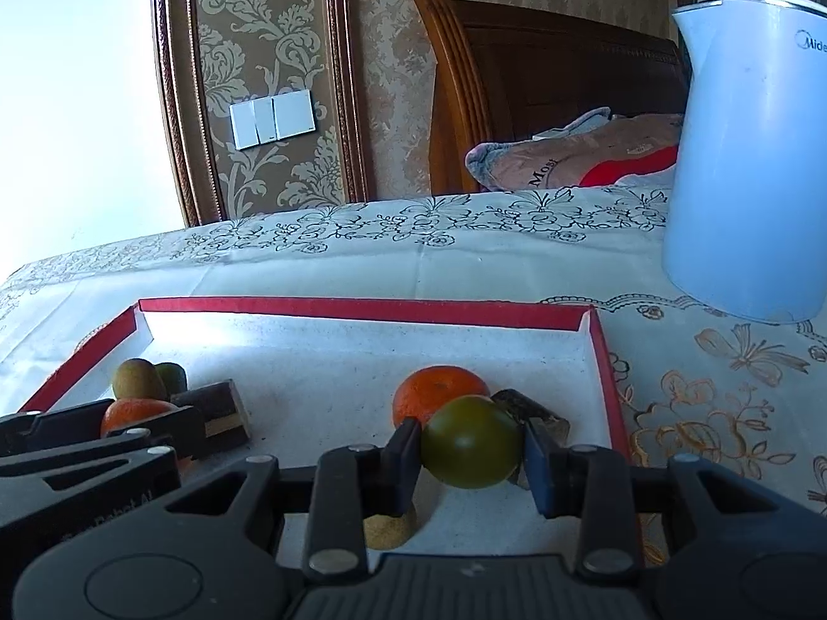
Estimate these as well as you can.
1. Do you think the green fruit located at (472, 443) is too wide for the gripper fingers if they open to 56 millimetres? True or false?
False
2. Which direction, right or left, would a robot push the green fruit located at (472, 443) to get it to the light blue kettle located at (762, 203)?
Right
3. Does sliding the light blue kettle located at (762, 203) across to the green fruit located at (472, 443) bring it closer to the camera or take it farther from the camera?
Closer
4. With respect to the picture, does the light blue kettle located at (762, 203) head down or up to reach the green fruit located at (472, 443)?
Down
